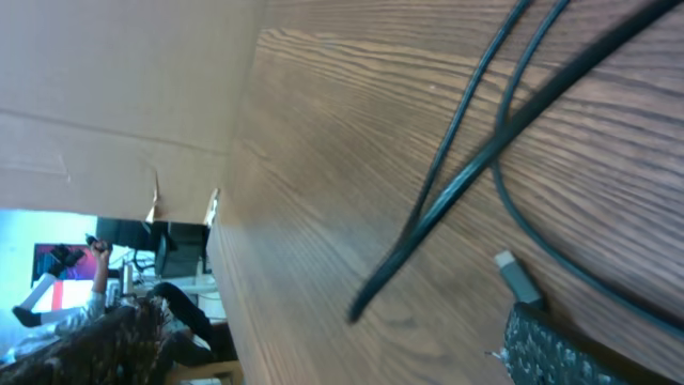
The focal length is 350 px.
Which object, point (164, 46) or point (572, 163), has more distance to the camera?
point (164, 46)
Which object, point (326, 260) or point (496, 124), has more distance to the camera?
point (326, 260)
Which object, point (222, 263) or point (343, 216), has more distance to the camera?
point (222, 263)
What's the z-distance of point (202, 343) from the camera?
200.4 cm
